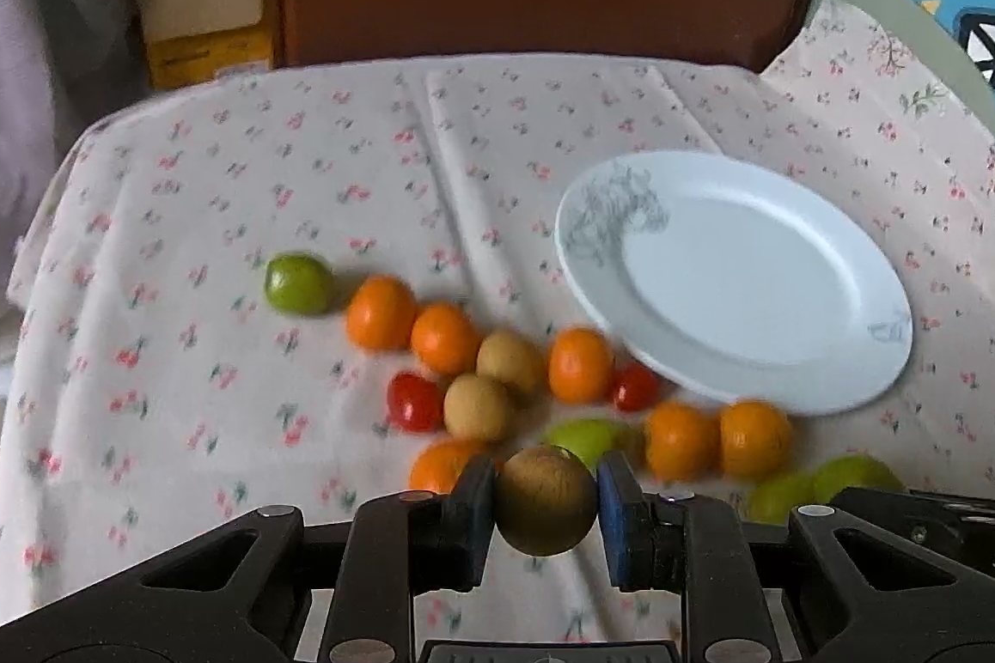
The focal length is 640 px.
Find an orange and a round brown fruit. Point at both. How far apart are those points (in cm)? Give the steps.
Orange: pixel (381, 314), depth ≈ 25.1 cm
Round brown fruit: pixel (543, 489), depth ≈ 13.3 cm
Difference across the image ≈ 7.6 cm
Depth difference = 25.1 − 13.3 = 11.8 cm
Total distance = √(difference across the image² + depth difference²) = √(7.6² + 11.8²) = 14.0 cm
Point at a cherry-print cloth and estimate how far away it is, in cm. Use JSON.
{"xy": [166, 408], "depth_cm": 22.5}
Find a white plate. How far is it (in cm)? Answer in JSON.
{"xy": [744, 288], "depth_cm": 32.5}
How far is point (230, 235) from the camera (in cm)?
30.1
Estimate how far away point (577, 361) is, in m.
0.25
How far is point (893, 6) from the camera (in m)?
0.41
